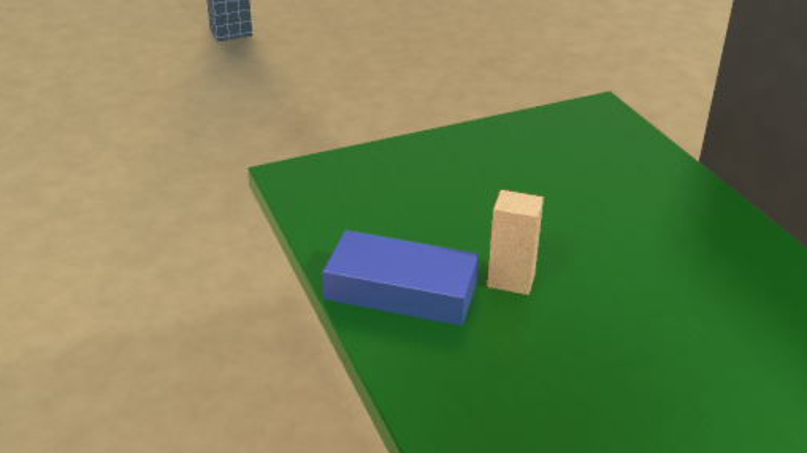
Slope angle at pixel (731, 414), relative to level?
0 degrees.
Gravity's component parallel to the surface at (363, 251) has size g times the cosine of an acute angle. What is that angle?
90 degrees.
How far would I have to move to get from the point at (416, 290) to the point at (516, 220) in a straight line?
0.114 m.
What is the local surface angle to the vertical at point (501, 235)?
0 degrees.
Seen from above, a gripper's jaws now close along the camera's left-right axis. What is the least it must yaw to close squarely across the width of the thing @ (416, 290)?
75 degrees.
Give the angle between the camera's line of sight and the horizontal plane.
37 degrees.
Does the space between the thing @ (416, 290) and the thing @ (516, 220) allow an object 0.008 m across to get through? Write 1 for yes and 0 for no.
1
